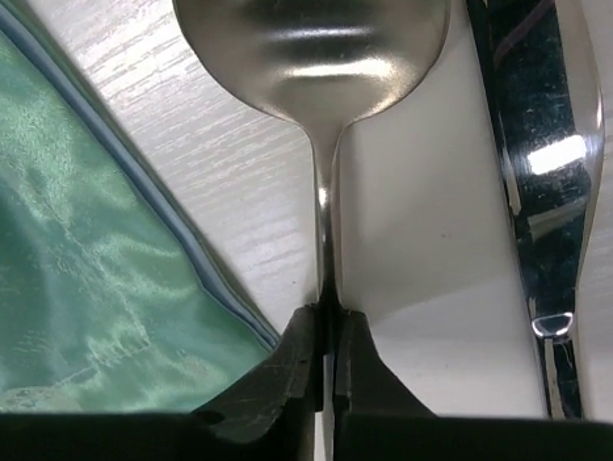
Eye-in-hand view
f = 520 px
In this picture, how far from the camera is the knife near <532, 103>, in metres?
Approximately 0.105 m.
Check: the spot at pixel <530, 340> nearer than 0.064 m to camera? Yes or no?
No
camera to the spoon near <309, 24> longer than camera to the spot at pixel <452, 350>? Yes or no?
No
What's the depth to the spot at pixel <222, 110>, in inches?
That's 4.7 in.
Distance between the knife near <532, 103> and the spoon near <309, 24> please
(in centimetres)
They're about 4.8 cm apart.
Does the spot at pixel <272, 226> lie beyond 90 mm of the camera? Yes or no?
Yes
